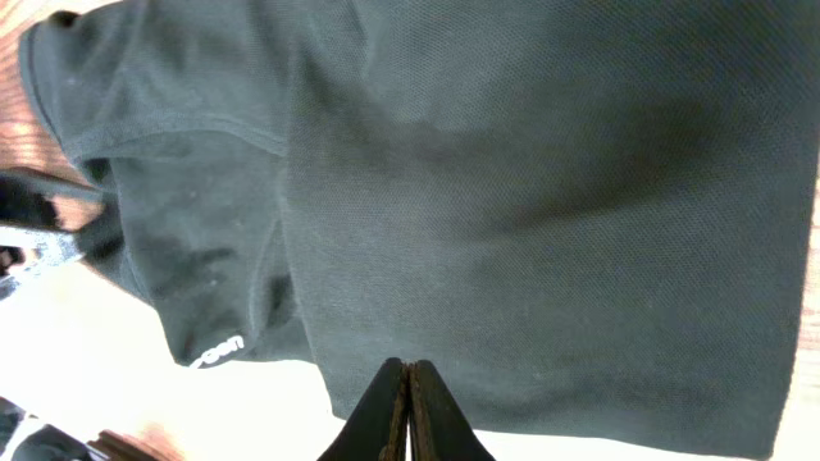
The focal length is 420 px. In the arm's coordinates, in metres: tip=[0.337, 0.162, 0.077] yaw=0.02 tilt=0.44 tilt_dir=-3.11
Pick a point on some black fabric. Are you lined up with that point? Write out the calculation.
Black fabric: pixel (484, 185)
Where the gripper would land: (488, 251)
Error right in the image ~ -0.005 m
Error up in the image ~ 0.023 m
Image right, in the arm's axes = (cos(yaw), sin(yaw)) = (cos(0.02), sin(0.02)) = (1.000, 0.020)
Image up, in the arm's axes = (-sin(yaw), cos(yaw)) = (-0.020, 1.000)
Move = error right * image right + error up * image up = -0.005 * (1.000, 0.020) + 0.023 * (-0.020, 1.000) = (-0.005, 0.023) m
Target = tip + move = (0.337, 0.162) + (-0.005, 0.023) = (0.332, 0.185) m
Distance to move = sqrt((-0.005)**2 + 0.023**2) = 0.024 m
Lined up (within 0.02 m)? 0.024 >= 0.02, so no
